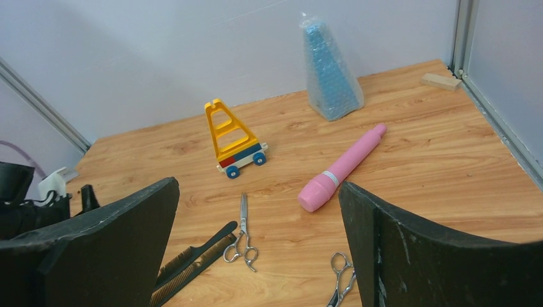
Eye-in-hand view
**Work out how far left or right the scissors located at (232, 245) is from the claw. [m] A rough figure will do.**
0.06 metres left

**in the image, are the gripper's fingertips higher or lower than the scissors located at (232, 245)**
higher

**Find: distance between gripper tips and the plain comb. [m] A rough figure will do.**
0.40 metres

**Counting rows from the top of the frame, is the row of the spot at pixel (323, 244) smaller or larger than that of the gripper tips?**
larger

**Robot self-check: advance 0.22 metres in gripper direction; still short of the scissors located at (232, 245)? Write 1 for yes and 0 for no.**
0

